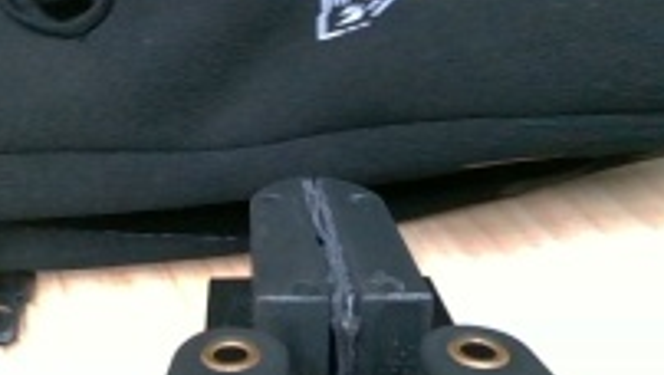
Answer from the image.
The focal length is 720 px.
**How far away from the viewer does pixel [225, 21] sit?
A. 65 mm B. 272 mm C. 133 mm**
C

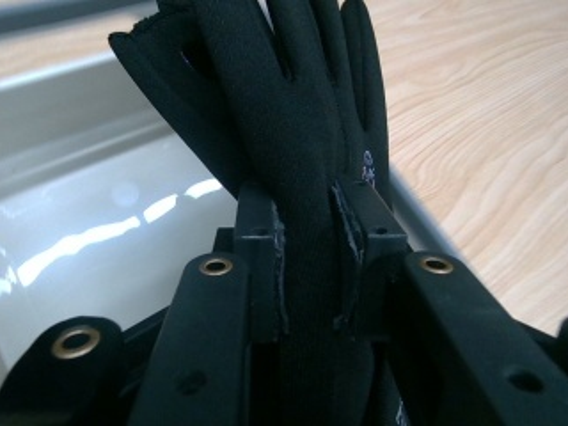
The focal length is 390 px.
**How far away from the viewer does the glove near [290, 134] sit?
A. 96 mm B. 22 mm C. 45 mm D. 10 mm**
A

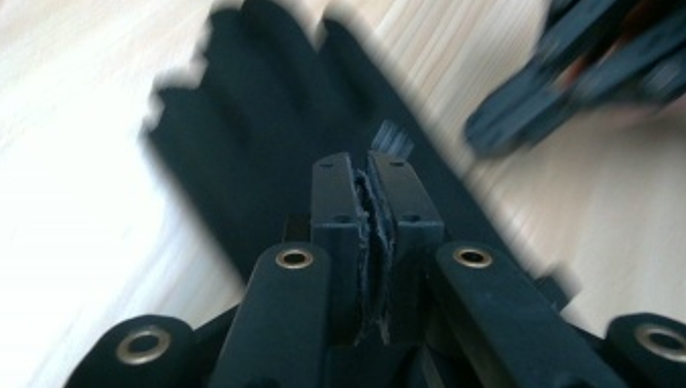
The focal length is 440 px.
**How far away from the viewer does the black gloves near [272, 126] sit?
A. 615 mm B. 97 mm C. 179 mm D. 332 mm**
C

